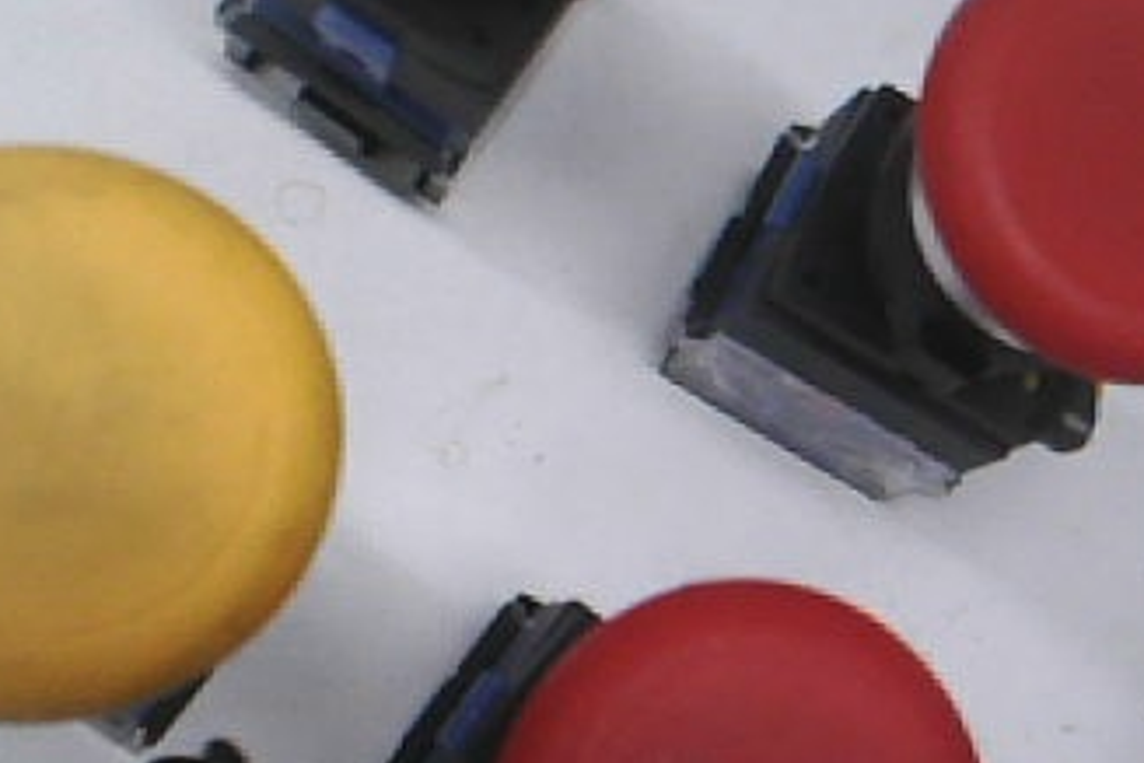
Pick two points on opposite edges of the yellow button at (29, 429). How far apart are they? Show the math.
Real size ≈ 3.8 cm
Edges: (29, 148), (29, 719)
Size in pixels = 719 − 148 = 571 px
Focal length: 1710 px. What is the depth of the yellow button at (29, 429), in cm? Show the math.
Distance from the camera = focal length × real size / size in pixels = 1710 × 3.8 / 571 = 11.4 cm
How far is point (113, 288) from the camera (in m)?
0.11
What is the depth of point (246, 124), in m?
0.19
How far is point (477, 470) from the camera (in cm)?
19.7
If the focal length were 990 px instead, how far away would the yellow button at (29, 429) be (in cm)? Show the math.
Distance from the camera = focal length × real size / size in pixels = 990 × 3.8 / 571 = 6.6 cm
